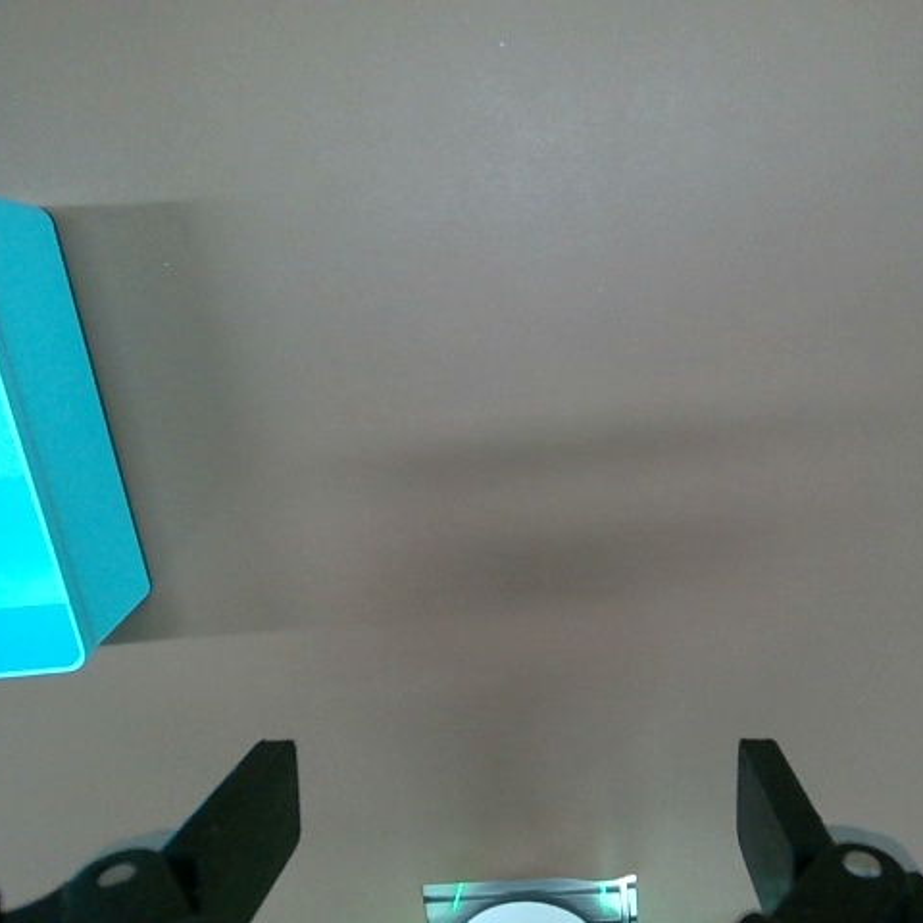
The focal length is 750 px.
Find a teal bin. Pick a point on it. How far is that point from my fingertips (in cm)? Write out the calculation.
Where the fingertips would meet: at (520, 751), depth: about 16.4 cm
Teal bin: at (8, 500), depth: about 57.6 cm
Ahead = object depth - fingertip depth = 57.6 - 16.4 = 41.2 cm
Right of the fingertips: about -42.5 cm
Down from the fingertips: about -3.8 cm
Total distance = sqrt(ahead^2 + right^2 + down^2) = sqrt(41.2^2 + (-42.5)^2 + (-3.8)^2) = 59.3 cm
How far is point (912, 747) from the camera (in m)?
0.639
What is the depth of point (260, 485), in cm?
57.8
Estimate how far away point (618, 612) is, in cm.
60.5
